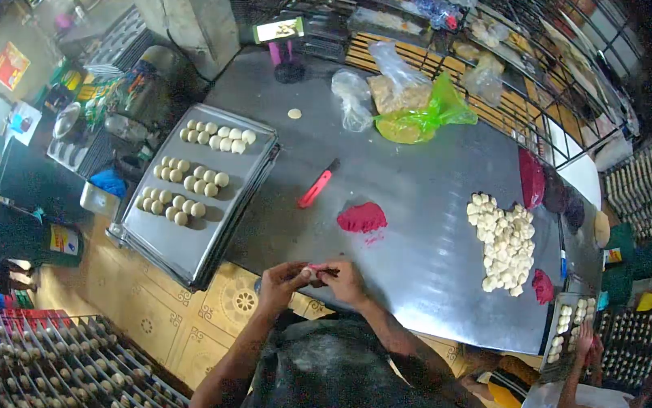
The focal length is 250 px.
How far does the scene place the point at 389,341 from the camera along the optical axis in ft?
1.381

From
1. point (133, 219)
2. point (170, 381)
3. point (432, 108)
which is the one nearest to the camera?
point (133, 219)

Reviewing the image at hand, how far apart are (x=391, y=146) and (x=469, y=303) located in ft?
1.802

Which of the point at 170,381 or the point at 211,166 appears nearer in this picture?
the point at 211,166

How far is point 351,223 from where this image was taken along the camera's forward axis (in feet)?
2.255

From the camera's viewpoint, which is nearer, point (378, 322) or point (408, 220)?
point (378, 322)

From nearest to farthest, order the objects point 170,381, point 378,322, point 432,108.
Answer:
point 378,322
point 432,108
point 170,381

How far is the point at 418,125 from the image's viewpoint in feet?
2.289

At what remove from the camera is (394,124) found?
0.703m

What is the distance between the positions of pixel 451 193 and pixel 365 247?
0.325 m

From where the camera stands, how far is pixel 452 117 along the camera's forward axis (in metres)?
0.700

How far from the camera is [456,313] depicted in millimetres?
620

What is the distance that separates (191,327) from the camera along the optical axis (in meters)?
1.250

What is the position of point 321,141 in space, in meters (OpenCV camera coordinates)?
(-0.013, -0.191, 0.745)

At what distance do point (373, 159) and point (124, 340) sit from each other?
1.970 m

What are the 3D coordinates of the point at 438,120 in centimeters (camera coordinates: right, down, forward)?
(36.6, -27.0, 71.7)

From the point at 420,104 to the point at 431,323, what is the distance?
0.672 m

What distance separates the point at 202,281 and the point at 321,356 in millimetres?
391

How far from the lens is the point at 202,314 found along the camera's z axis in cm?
128.2

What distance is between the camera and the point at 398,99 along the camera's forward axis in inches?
28.32

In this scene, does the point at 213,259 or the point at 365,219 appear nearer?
the point at 213,259

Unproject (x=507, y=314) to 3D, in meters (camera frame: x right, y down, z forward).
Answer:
(0.611, 0.361, 0.606)

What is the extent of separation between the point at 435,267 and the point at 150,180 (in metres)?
0.870
